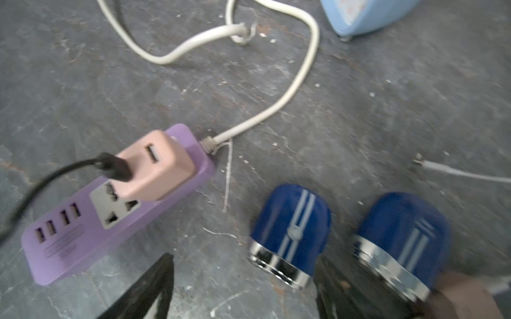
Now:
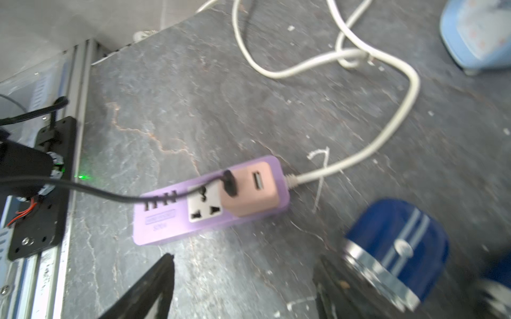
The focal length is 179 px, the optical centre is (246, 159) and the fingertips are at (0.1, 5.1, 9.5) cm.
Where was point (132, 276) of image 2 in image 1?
out of view
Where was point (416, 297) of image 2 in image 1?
[306, 275]
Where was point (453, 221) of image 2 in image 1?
[339, 185]
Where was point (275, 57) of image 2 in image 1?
[160, 34]
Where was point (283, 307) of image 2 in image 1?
[207, 316]
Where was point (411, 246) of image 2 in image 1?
[301, 228]
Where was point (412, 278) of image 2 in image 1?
[302, 258]
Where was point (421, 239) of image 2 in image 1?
[309, 217]
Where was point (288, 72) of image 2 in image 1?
[177, 53]
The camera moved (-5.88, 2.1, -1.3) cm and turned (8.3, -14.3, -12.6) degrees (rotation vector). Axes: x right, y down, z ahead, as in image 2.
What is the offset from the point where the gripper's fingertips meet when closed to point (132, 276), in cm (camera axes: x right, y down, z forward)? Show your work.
Match in image 1: out of view, so can't triangulate
Depth by eye ≈ 19.2 cm
Right of the camera ≈ -12.2 cm
Down from the camera ≈ 11.7 cm
From the fingertips = (right, down, depth) - fingertips = (-12.2, 11.7, 19.2) - (0.1, 5.1, 9.5) = (-12.3, 6.6, 9.7) cm
Between the fingers? no
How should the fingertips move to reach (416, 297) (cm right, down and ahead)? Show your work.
Match in image 1: (306, 275)
Lens distortion: small
With the camera's turn undone = (306, 275) rotated by (-8.3, 14.3, 12.6) degrees = (334, 352)
Parallax in x = 334 - 416 = -82 px
Pixels from centre = 334 - 246 = 88 px
Depth = (focal length · move right - pixels from centre · move ahead) / parallax = (179 · (-5.88) - 88 · (-1.3)) / (-82) = (-1052.52 - (-114.4)) / (-82) = -938.12 / (-82) = 11.4 cm
Right of the camera ≈ 10.9 cm
Down from the camera ≈ 8.2 cm
From the fingertips = (right, down, depth) - fingertips = (10.9, 8.2, 11.4) - (0.1, 5.1, 9.5) = (10.8, 3.1, 1.9) cm
Between the fingers? no
